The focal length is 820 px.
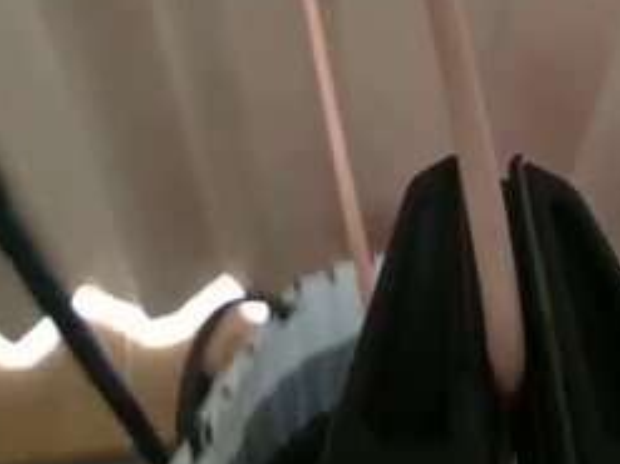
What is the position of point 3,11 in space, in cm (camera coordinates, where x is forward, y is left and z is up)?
(73.2, 25.5, 18.7)

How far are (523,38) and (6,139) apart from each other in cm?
54.7

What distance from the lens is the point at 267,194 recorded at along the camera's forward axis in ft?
3.400

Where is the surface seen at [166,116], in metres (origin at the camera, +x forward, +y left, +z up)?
(0.878, 0.144, 0.120)

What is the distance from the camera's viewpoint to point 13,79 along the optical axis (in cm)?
79.8

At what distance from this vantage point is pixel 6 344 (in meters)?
1.145

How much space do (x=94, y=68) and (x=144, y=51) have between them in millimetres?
53

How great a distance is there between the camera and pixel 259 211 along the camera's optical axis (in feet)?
3.489

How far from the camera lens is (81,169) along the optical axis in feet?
3.070

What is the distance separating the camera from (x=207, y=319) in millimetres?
1153

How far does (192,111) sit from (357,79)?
177mm

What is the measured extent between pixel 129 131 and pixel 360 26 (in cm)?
26.8

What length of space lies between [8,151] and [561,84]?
618mm

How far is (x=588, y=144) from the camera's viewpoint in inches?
41.38

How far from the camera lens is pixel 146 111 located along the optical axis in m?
0.866

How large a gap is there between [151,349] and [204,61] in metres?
0.463

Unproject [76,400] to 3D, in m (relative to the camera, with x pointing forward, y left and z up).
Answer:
(1.108, 0.294, -0.217)

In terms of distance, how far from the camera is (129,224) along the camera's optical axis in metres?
1.037
